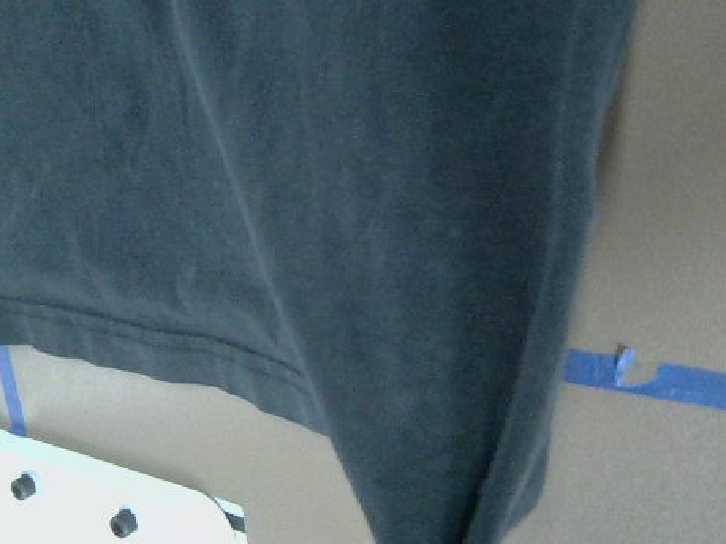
what is distance of the point at (258, 236) to the camera
Answer in a sentence. The distance between the lens and the point at (258, 236) is 21.5 centimeters.
I'd like the distance from the camera to the point at (423, 530). Answer in a sentence. In camera coordinates, the point at (423, 530) has a depth of 15.5 centimeters.
What's the depth of the point at (323, 138) in this frame? Answer in a sentence. Measured from the camera, the point at (323, 138) is 19.7 centimeters away.
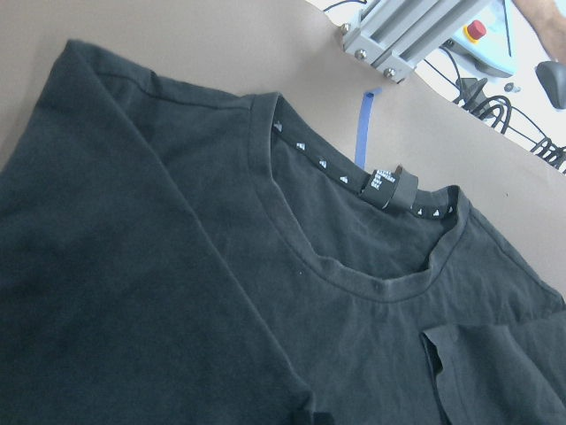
what is distance of the point at (535, 406) to the camera
Answer in a sentence. The distance between the lens and the point at (535, 406) is 29.0 centimeters.
I'd like the distance from the camera to the point at (11, 44). Answer in a sentence. In camera coordinates, the point at (11, 44) has a depth of 21.5 centimeters.
What's the depth of the point at (414, 97) in this frame? Answer in a sentence. Measured from the camera, the point at (414, 97) is 38.6 centimeters away.
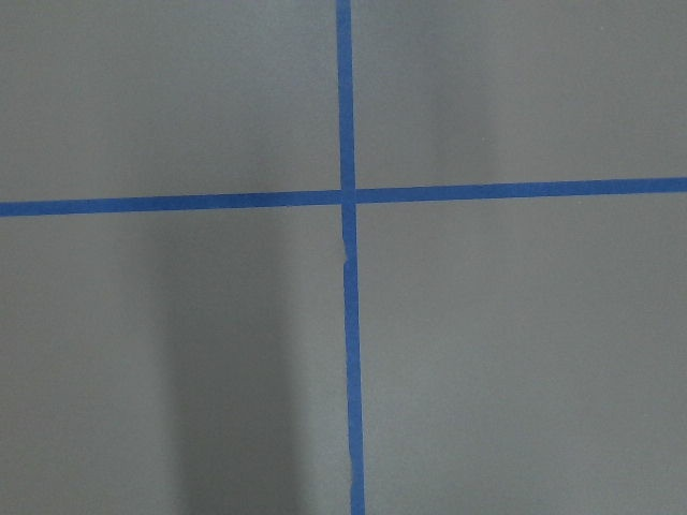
what is distance of the point at (140, 53) to the camera
Answer in a sentence. The distance between the lens and the point at (140, 53) is 34.3 centimeters.
I'd like the distance from the camera to the point at (580, 162). Answer in a sentence. In camera coordinates, the point at (580, 162) has a depth of 33.7 centimeters.
What's the depth of the point at (123, 182) in this frame? Answer in a sentence. Measured from the camera, the point at (123, 182) is 34.7 centimeters away.
